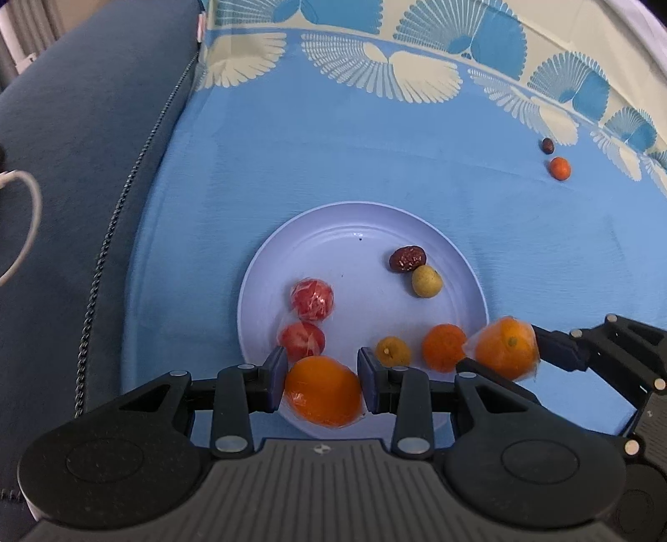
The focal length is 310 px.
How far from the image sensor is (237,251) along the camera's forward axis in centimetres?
25.6

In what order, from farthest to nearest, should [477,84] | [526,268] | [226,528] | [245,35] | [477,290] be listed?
1. [477,84]
2. [245,35]
3. [526,268]
4. [477,290]
5. [226,528]

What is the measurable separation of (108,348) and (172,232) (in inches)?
4.57

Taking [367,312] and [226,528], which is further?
[367,312]

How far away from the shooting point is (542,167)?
35.2cm

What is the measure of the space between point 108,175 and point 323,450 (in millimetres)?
258

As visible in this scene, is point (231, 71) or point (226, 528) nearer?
point (226, 528)

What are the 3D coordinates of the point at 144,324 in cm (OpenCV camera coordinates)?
(-13.9, 3.6, 21.0)

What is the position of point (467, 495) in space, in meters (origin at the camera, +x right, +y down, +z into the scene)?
(0.026, 0.040, 0.042)

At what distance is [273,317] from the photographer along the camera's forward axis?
0.746ft

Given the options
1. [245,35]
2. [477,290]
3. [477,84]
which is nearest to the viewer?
[477,290]

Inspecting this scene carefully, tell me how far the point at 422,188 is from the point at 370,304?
0.15m

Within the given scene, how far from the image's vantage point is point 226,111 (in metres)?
0.33

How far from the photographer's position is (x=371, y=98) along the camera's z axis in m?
0.36

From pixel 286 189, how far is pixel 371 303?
0.14 metres

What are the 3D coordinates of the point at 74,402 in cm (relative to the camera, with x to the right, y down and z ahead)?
(-16.3, 8.1, 14.1)

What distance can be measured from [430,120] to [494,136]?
10.3 cm

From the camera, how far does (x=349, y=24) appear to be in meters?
0.37

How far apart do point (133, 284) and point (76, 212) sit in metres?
0.08

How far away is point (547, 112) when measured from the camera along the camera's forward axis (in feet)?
1.39

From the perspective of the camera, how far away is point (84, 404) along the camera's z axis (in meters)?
0.15

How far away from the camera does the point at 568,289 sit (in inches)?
10.85

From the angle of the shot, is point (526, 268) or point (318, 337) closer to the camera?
point (318, 337)
